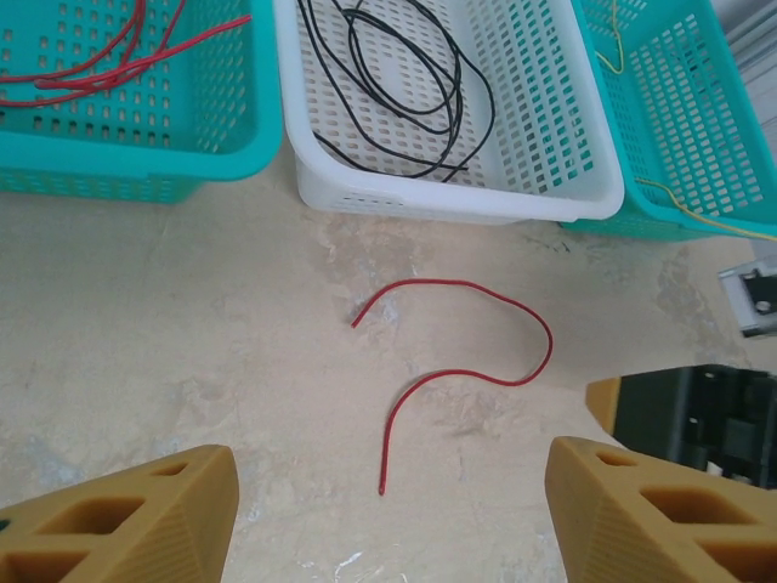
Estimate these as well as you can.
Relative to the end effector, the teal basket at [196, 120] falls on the left.
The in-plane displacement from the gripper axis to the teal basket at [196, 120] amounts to 5.2in to the left and 1.3in up.
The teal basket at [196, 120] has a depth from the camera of 12.7in.
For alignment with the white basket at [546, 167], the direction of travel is right.
